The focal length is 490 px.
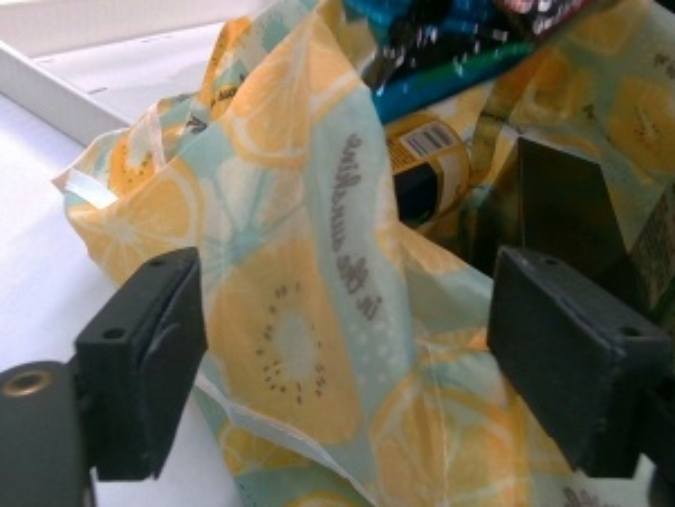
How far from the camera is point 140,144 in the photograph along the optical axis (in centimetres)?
18.2

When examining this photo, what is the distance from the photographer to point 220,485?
15.5 cm

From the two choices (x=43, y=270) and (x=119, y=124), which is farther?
(x=119, y=124)

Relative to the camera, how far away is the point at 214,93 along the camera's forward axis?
17.5 cm

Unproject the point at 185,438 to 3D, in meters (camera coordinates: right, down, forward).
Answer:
(-0.052, 0.063, 0.163)

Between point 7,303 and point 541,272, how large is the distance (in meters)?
0.189

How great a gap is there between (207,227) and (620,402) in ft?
0.293

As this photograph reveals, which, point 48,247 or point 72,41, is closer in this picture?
point 48,247

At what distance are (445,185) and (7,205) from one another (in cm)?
21.1

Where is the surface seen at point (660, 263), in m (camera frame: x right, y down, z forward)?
(0.124, 0.004, 0.196)

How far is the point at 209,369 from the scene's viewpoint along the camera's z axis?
0.119 meters

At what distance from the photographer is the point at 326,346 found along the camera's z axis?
0.302 ft

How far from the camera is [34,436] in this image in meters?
0.053

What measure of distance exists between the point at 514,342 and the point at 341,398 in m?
0.034

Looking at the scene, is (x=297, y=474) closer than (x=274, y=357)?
No

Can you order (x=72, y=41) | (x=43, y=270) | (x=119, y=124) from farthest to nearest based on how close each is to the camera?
(x=72, y=41), (x=119, y=124), (x=43, y=270)

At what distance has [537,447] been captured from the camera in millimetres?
94

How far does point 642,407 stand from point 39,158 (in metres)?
0.277

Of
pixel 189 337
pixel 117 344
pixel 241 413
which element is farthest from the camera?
pixel 241 413

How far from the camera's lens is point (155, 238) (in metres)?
0.136

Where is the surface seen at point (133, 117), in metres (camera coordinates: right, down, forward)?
(-0.130, -0.087, 0.300)

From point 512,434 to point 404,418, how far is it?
26 millimetres

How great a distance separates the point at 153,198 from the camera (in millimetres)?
137
